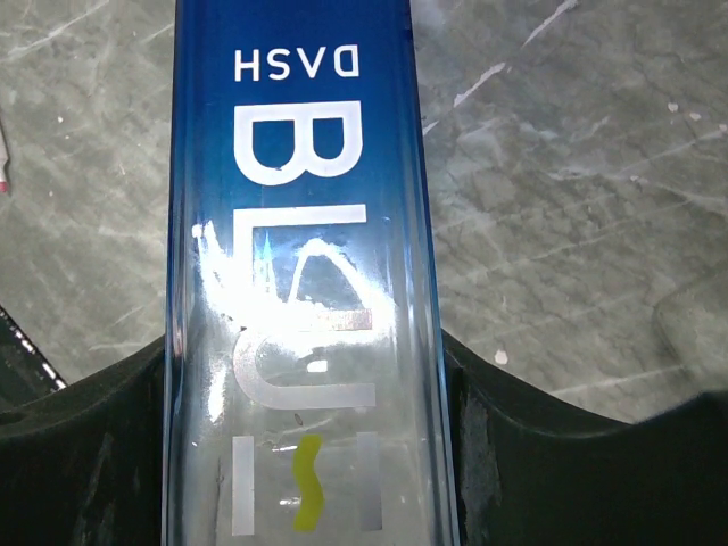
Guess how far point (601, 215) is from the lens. 250 mm
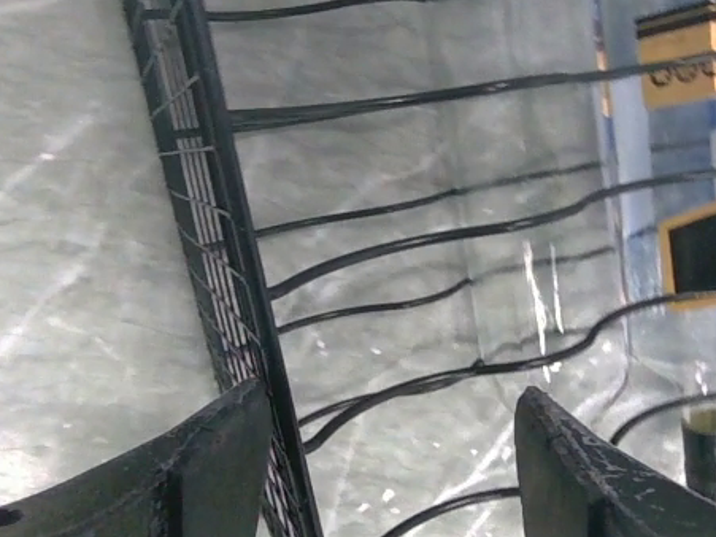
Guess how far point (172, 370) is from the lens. 281 mm
